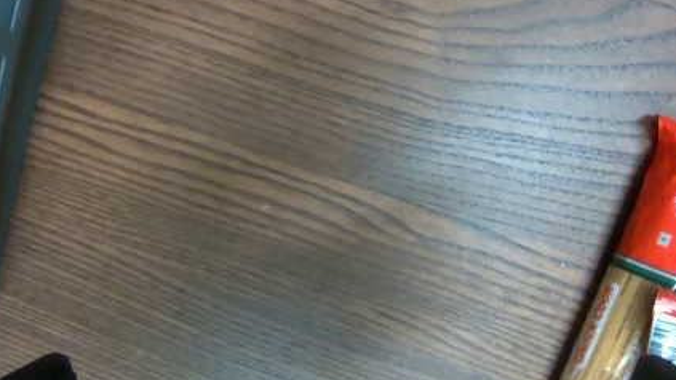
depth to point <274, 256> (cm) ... 26
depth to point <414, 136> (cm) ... 25
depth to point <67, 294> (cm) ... 26
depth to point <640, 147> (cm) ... 24
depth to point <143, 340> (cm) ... 26
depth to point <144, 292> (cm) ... 26
